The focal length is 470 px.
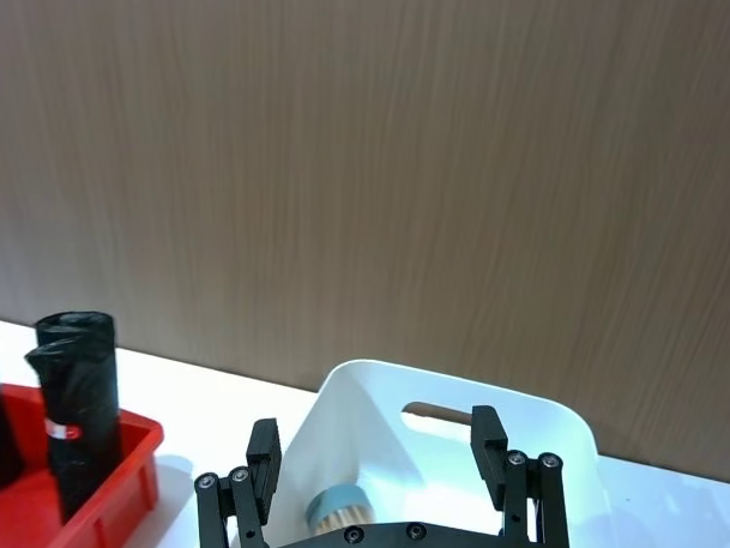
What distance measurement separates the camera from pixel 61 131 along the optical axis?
46.4cm

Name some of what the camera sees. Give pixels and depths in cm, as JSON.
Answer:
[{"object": "white box", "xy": [343, 392], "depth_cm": 38.4}]

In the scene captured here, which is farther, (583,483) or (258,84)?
(258,84)

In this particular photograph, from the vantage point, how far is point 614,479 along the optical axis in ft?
1.474

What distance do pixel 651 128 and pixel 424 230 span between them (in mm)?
188

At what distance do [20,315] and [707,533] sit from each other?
0.768m

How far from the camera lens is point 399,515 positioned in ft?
1.287

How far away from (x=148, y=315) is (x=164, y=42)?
11.42 inches

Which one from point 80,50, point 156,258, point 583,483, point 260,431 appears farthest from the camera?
point 156,258

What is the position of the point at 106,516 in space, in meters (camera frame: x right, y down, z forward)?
(-0.177, 0.165, 0.317)

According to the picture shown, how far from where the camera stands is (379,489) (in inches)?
16.23

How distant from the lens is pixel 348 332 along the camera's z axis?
0.484 m

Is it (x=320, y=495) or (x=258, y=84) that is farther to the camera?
(x=258, y=84)

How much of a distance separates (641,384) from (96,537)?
459 millimetres

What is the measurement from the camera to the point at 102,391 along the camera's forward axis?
1.051ft

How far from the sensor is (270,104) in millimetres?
407

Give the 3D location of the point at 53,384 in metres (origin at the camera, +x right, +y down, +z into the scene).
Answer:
(-0.203, 0.072, 0.303)

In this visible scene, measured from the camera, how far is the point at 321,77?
0.387 m
